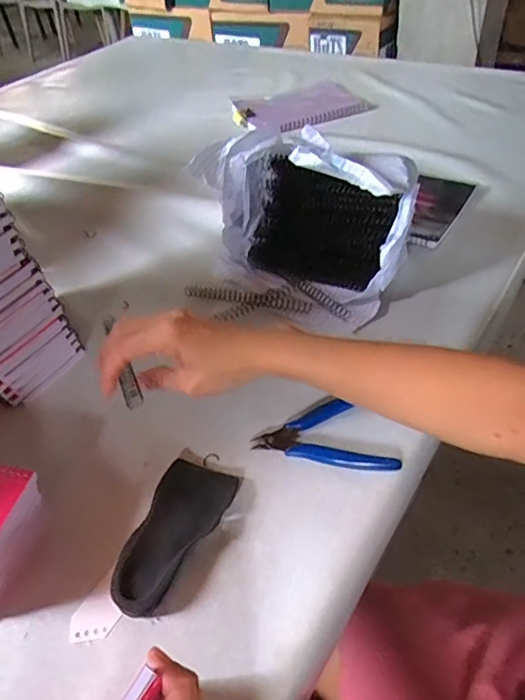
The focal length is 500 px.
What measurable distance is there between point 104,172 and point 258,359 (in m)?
0.66

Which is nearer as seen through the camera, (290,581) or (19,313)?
(290,581)

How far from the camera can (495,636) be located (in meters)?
0.42

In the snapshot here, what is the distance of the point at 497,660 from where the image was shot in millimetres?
404

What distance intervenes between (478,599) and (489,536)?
0.75 m

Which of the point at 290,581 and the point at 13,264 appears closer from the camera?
the point at 290,581

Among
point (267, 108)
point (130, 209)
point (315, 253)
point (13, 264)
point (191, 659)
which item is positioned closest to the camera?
point (191, 659)

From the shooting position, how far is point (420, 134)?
0.92m

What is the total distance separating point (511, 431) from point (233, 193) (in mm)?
380

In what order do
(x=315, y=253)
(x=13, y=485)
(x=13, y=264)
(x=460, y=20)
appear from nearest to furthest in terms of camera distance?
(x=13, y=485) < (x=13, y=264) < (x=315, y=253) < (x=460, y=20)

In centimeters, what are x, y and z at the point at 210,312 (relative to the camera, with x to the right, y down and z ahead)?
(-5.8, -4.2, 56.9)

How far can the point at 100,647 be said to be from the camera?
13.45 inches

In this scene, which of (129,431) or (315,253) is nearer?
(129,431)

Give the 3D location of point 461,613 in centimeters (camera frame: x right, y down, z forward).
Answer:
(18.0, 23.8, 45.7)

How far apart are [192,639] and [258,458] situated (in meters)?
0.14

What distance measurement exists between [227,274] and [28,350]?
0.753ft

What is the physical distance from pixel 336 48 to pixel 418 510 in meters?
1.41

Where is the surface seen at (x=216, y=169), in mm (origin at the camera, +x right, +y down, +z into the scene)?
(-51, -199, 557)

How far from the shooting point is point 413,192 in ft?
1.59

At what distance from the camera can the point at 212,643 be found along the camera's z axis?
33.7 centimetres

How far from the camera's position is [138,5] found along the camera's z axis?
182.0 centimetres

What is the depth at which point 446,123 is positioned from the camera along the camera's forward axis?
865 millimetres

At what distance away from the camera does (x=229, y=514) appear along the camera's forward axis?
400mm
